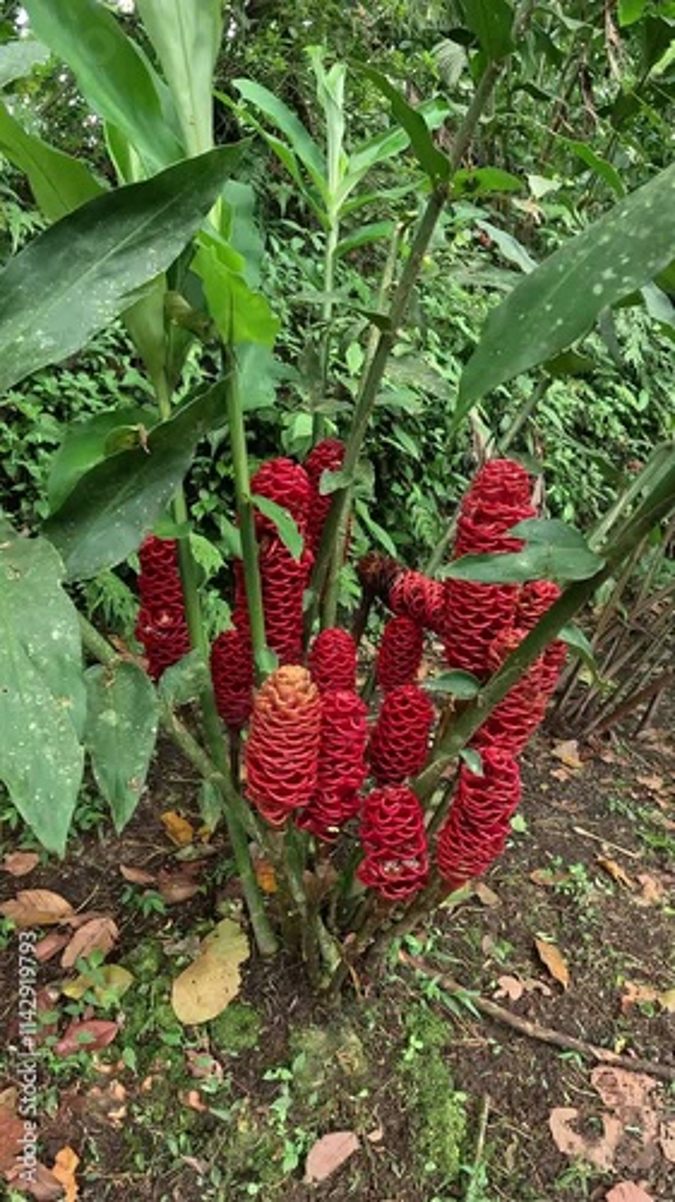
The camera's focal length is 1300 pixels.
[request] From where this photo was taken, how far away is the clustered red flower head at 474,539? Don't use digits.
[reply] One hundred thirty-three centimetres
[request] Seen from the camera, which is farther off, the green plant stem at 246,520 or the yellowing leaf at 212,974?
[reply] The yellowing leaf
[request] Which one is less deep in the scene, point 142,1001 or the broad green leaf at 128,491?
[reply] The broad green leaf at 128,491
